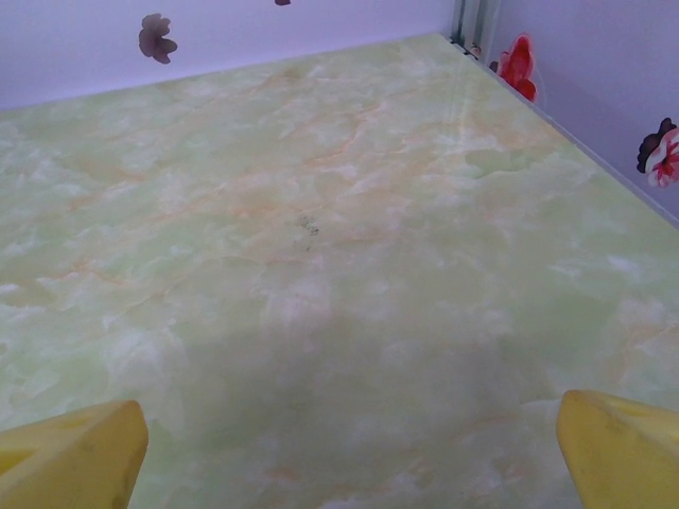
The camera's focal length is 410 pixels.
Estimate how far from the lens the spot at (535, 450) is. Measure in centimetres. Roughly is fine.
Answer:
15 cm from the camera.
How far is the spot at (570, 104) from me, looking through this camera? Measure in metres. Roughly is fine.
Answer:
Somewhere near 0.35 m.
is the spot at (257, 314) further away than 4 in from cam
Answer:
Yes
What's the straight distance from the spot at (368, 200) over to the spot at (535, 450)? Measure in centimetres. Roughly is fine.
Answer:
15 cm or so.
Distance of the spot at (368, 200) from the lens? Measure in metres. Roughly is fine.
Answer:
About 0.24 m from the camera.
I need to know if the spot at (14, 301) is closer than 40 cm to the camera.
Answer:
Yes
